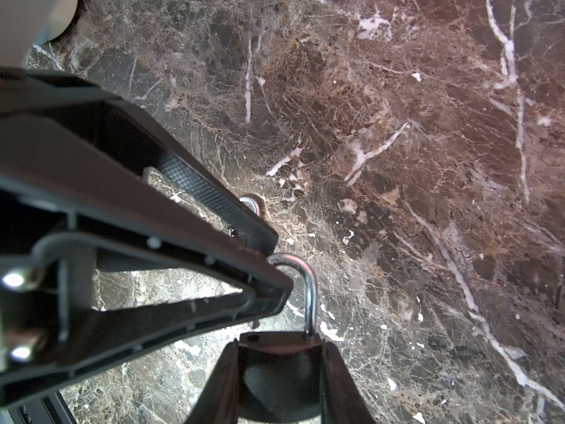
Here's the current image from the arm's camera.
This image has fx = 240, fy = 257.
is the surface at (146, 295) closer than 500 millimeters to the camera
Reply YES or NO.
YES
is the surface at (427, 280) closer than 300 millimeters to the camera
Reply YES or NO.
YES
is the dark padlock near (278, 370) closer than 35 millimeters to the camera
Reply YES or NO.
NO
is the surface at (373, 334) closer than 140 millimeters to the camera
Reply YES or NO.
NO
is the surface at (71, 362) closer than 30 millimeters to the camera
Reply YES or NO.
NO
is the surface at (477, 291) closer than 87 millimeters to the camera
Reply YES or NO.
NO
